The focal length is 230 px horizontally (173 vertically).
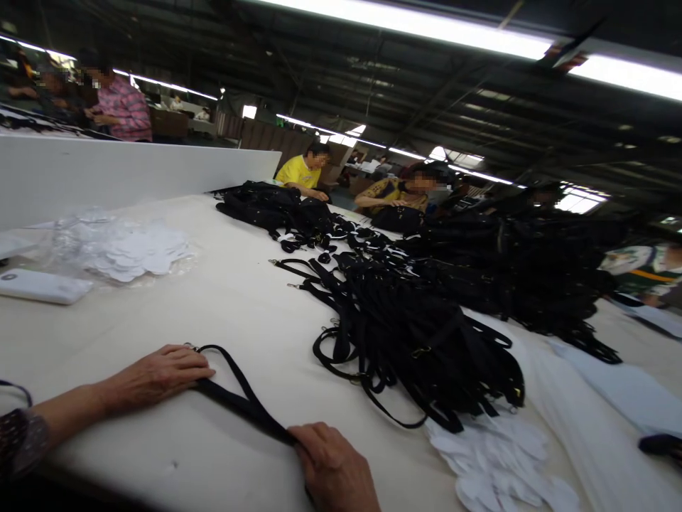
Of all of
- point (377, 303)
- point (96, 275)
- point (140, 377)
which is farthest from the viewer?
point (377, 303)

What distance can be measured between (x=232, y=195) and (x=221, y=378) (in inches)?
36.95

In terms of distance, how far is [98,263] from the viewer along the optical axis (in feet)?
1.304

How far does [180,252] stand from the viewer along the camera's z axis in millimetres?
576

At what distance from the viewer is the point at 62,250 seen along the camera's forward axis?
1.146ft

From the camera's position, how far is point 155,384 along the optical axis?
0.892 feet

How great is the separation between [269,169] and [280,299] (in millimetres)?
1332

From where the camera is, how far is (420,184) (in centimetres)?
167.2

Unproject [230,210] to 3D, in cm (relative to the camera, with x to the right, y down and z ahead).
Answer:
(-49.4, -27.6, 93.9)

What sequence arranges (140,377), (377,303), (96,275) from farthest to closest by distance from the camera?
(377,303)
(96,275)
(140,377)

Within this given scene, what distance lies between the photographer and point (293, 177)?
174.9cm

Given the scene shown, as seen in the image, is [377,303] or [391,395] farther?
[377,303]

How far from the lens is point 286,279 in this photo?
701 mm

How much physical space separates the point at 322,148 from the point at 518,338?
1.813 metres

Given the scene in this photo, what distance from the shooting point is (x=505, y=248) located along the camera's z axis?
1.032 metres

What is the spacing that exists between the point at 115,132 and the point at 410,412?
9.367 feet

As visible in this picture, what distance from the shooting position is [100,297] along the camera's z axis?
370 millimetres

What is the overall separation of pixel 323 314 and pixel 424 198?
151.9cm

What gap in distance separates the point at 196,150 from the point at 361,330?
3.094 ft

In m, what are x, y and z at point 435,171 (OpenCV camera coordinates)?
(0.544, -0.678, 1.560)

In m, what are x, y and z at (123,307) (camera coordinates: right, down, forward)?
(-0.444, 0.142, 0.378)

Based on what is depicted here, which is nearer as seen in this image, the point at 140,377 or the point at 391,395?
the point at 140,377

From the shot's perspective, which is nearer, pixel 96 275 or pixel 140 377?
pixel 140 377
